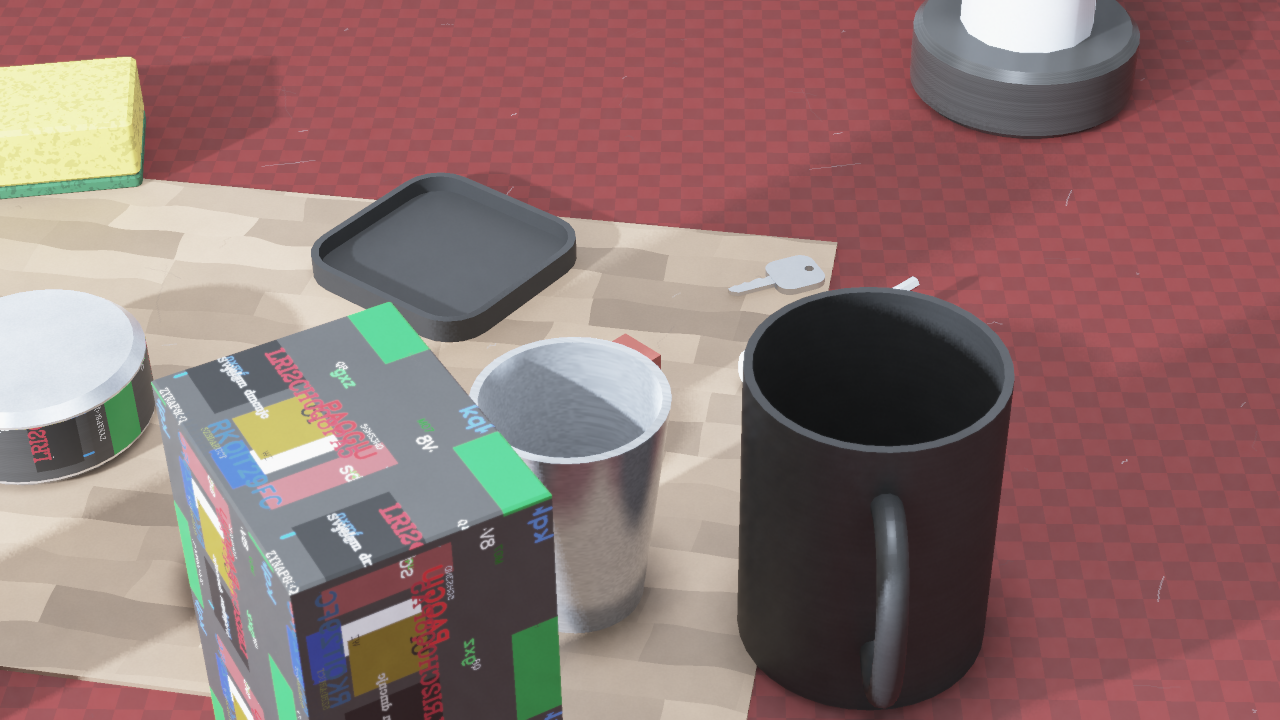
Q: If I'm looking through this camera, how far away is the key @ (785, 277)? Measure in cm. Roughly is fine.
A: That's 90 centimetres.
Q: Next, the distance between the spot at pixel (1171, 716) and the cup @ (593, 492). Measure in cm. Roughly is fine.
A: Around 21 centimetres, point to point.
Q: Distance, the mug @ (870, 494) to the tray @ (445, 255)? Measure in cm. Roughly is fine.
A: Around 32 centimetres.
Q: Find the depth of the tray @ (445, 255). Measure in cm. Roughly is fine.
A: Roughly 92 centimetres from the viewpoint.
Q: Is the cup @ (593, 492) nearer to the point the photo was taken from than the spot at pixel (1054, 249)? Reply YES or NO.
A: YES
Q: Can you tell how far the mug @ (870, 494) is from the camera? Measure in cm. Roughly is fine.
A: 65 centimetres, roughly.
